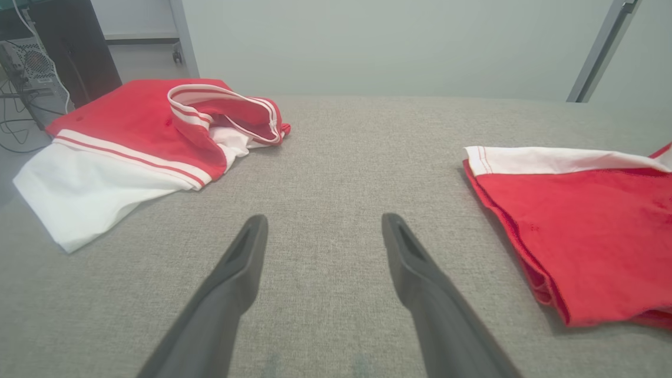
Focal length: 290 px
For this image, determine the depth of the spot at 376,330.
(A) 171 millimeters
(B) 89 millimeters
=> (A)
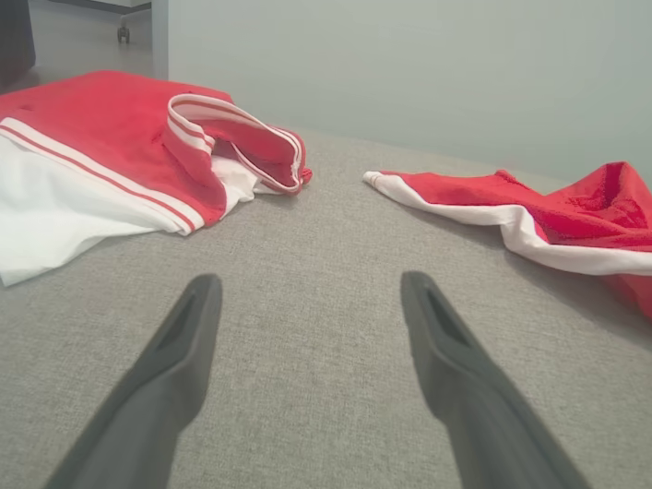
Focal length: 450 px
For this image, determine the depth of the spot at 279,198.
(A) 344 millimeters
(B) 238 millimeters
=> (A)
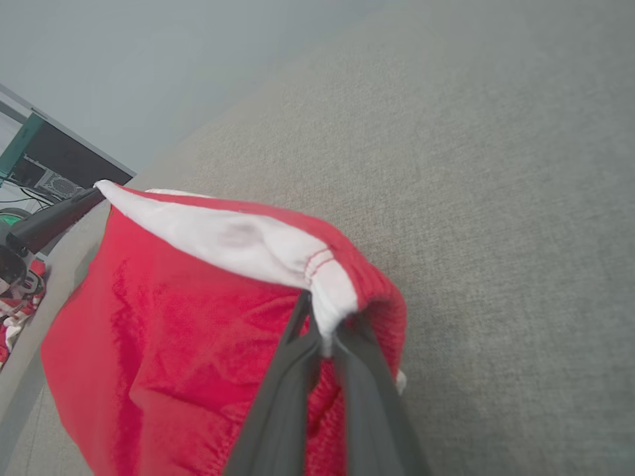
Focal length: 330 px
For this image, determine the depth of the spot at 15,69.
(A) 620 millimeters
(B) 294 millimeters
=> (A)
